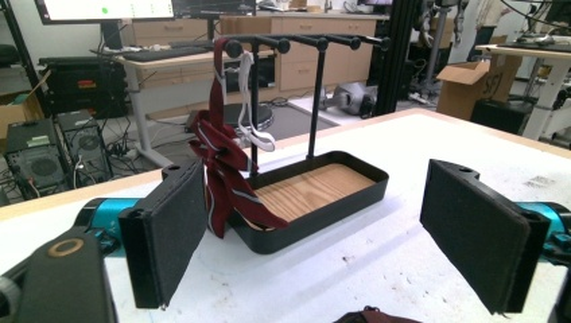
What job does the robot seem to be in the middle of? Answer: It seems to be hanging fabric items on a small black rack or taking them off it.
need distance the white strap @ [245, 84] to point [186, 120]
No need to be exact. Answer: 2.4 m or so.
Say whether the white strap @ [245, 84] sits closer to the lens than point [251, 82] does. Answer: yes
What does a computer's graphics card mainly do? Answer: Renders images for the display
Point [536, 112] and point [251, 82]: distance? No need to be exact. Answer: About 2.1 m, straight-line.
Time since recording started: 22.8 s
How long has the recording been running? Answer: The recording has been running for 22.8 seconds.
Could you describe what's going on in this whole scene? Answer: Two dark gripper jaws frame a white table holding a black rack with a wooden base, with dark red striped fabric and a white strap hanging from it. More dark red material peeks in at the bottom edge. Behind it is a cluttered workspace with desks, computers, drawers and cardboard boxes.
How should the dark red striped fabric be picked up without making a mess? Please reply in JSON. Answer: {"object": "dark red striped fabric", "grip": "pinch a loose fold gently", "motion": "lift slowly clear of the rack's arm before pulling away", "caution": "avoid snagging the white strap or tipping the rack"}
